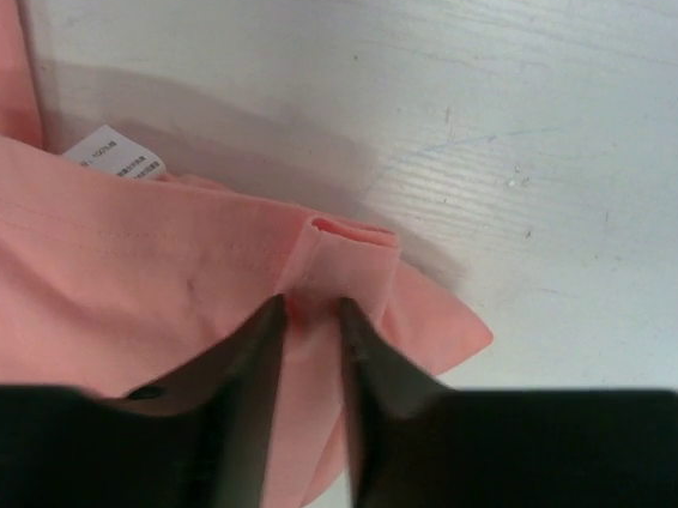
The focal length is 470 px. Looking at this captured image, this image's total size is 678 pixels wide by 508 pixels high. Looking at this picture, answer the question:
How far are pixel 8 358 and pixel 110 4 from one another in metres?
0.123

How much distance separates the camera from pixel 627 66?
6.22 inches

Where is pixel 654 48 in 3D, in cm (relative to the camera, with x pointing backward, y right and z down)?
(-15.5, 10.4, -6.8)

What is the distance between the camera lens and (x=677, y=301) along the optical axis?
204 millimetres

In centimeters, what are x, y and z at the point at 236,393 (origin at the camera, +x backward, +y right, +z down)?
(-7.8, -1.7, 2.3)

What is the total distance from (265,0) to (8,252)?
115 mm

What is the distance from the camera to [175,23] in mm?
153

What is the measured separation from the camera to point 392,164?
176 mm

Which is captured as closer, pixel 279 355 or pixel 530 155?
pixel 279 355

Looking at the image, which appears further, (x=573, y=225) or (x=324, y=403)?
(x=573, y=225)

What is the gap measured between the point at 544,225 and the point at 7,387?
18.7 cm

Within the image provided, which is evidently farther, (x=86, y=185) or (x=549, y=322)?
(x=549, y=322)

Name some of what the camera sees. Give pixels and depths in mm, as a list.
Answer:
- white label (116, 156): 157 mm

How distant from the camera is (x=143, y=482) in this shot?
4.7 centimetres

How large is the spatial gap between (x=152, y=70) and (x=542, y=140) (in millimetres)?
140

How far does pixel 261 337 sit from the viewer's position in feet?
0.359

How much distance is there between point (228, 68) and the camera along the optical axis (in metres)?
0.160

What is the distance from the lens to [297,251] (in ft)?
0.470
